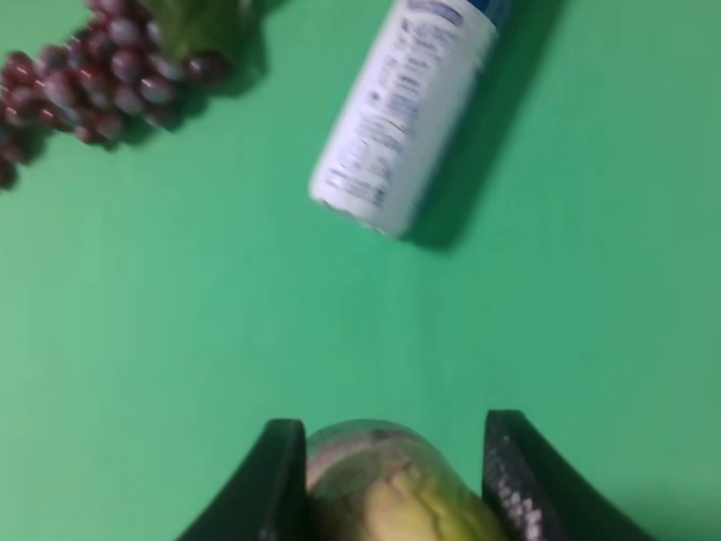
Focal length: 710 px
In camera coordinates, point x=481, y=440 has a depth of 291 millimetres.
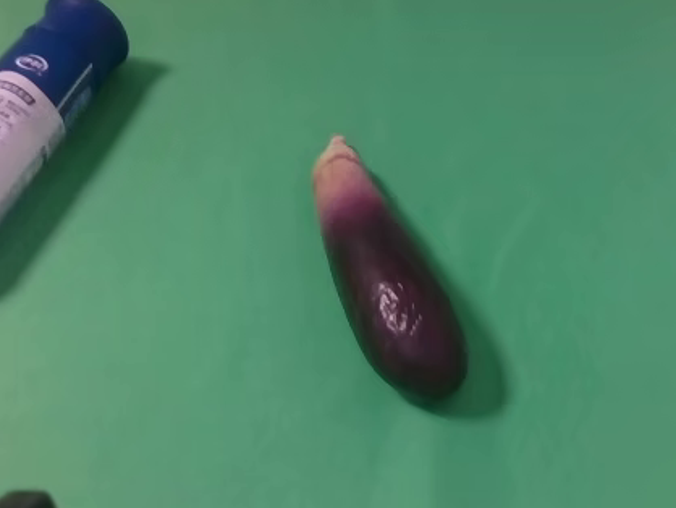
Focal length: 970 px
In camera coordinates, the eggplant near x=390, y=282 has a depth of 399 millimetres.
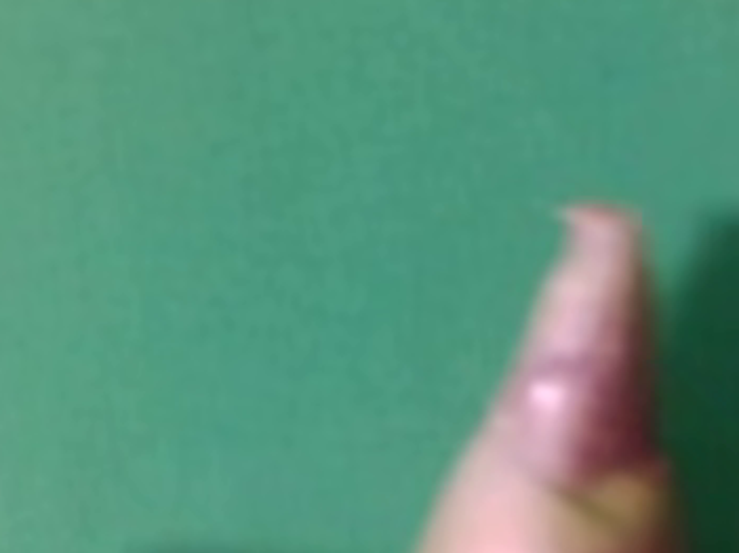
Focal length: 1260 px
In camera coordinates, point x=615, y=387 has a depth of 109 millimetres.
